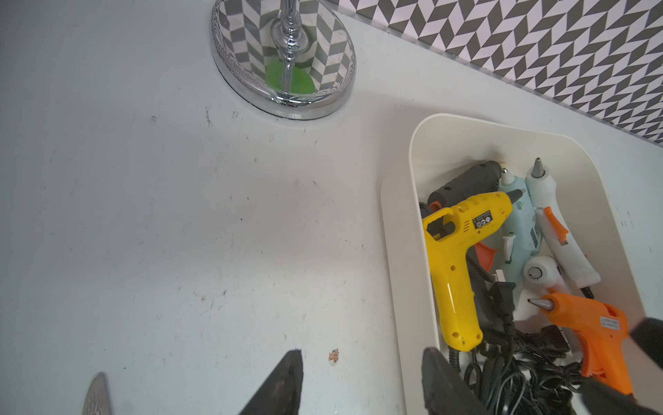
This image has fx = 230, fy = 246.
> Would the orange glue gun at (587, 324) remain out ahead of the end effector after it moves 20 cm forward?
no
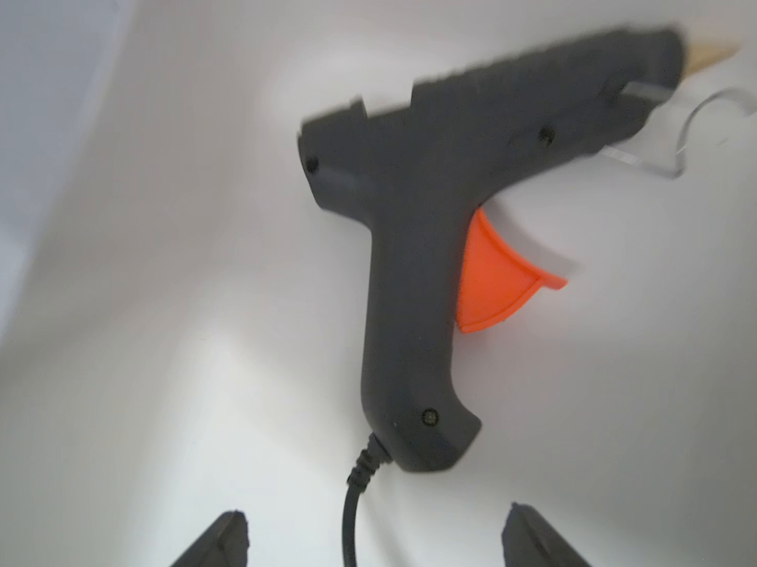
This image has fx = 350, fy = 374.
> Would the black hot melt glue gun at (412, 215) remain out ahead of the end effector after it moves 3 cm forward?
yes
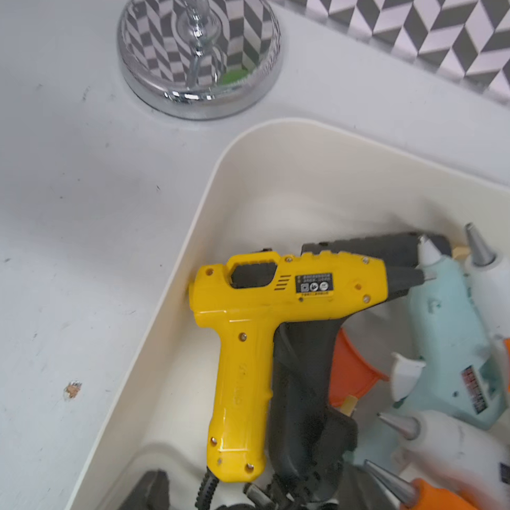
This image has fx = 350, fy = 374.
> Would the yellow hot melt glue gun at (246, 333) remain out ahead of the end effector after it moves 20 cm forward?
no
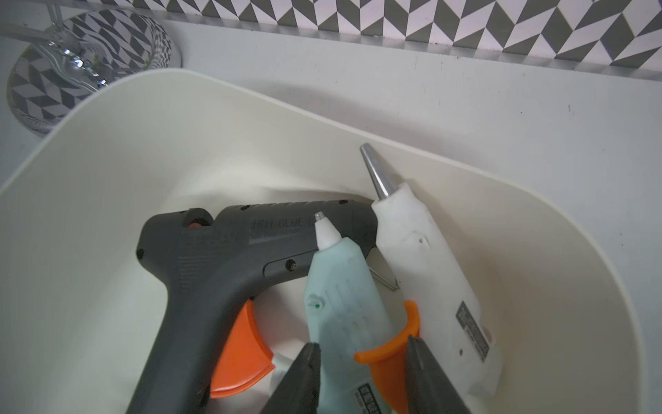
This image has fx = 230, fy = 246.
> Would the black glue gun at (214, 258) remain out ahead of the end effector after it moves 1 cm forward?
yes
